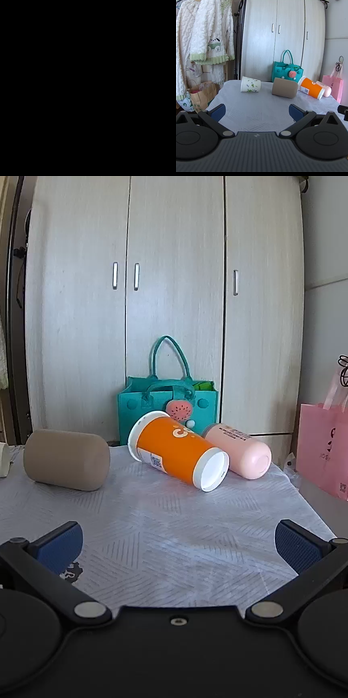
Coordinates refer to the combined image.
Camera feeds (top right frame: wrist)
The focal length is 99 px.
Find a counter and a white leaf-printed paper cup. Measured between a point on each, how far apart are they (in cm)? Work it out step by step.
Counter: at (261, 108), depth ≈ 31.8 cm
White leaf-printed paper cup: at (250, 86), depth ≈ 40.0 cm
Gap in the image plane ≈ 8.2 cm
Depth gap = 40.0 - 31.8 = 8.2 cm
Distance = √(gap in the image plane² + depth gap²) = √(8.2² + 8.2²) = 11.6 cm
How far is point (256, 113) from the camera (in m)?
0.289
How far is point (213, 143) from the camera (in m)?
0.047
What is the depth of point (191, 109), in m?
0.907
